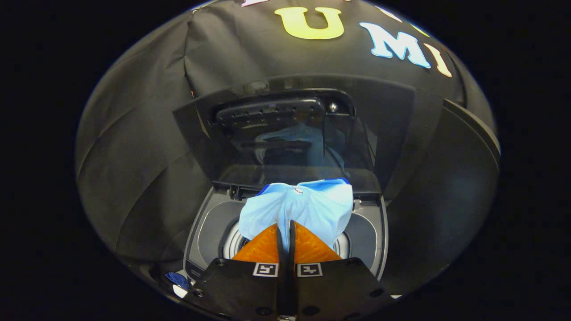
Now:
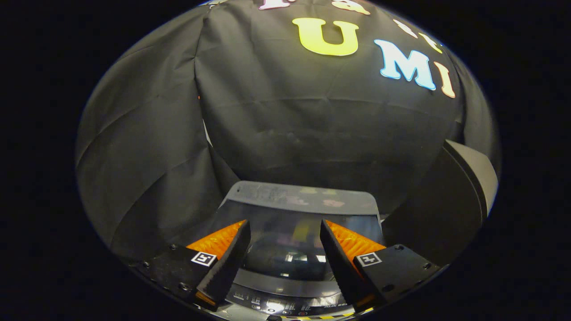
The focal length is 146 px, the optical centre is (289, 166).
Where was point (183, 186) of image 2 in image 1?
[184, 179]
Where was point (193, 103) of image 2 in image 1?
[186, 98]
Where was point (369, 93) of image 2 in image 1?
[363, 72]
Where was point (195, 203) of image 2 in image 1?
[197, 195]
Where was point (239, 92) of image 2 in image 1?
[230, 82]
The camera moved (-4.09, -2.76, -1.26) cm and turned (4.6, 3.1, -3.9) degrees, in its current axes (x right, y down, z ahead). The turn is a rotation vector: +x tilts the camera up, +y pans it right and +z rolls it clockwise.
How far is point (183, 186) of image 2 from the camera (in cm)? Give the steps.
Match in image 1: (184, 179)
Lens distortion: too large to triangulate
Depth by eye ≈ 52.4 cm
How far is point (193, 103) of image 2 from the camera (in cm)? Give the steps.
Match in image 1: (186, 98)
Lens distortion: too large to triangulate
Depth by eye ≈ 46.8 cm
